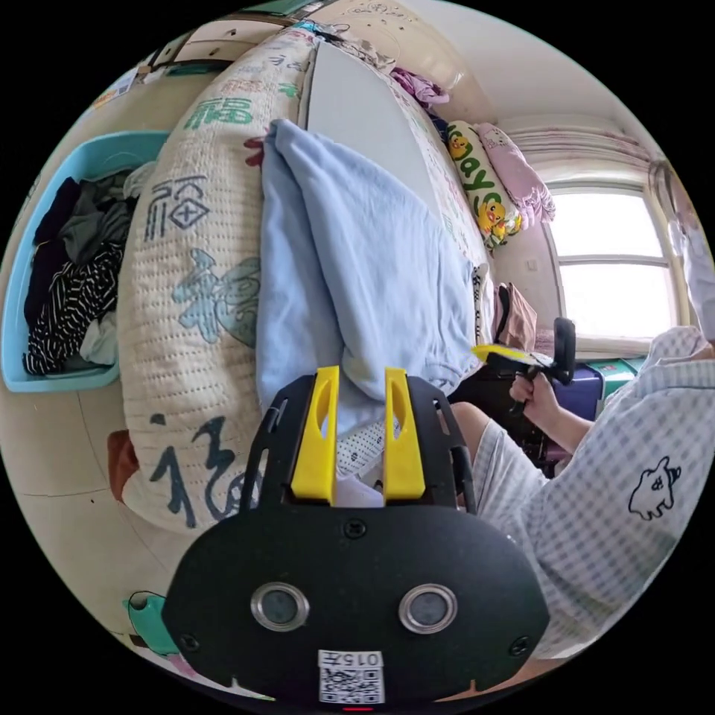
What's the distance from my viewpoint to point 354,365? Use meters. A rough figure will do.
about 0.22 m
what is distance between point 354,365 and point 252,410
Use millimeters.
about 109 mm
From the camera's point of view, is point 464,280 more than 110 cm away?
no
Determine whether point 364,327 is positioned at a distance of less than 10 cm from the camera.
no
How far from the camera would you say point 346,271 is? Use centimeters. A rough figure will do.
about 20 cm
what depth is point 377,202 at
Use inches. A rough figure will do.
about 10 in
